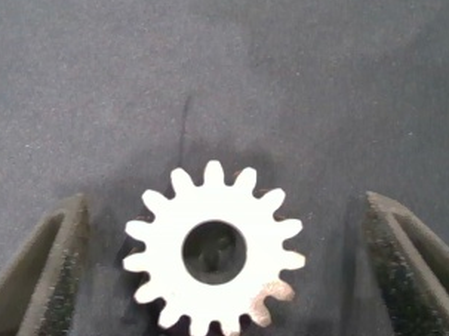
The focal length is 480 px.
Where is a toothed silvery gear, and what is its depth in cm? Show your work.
Location: (205, 289)
Edge pixels: (214, 162), (214, 321)
Size in pixels = 321 - 162 = 159 px
Actual size ≈ 3.7 cm
Depth = focal length × actual size / size in pixels = 480 × 3.7 / 159 = 11.2 cm
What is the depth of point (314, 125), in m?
0.134
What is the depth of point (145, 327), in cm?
13.8
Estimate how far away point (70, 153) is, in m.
0.135
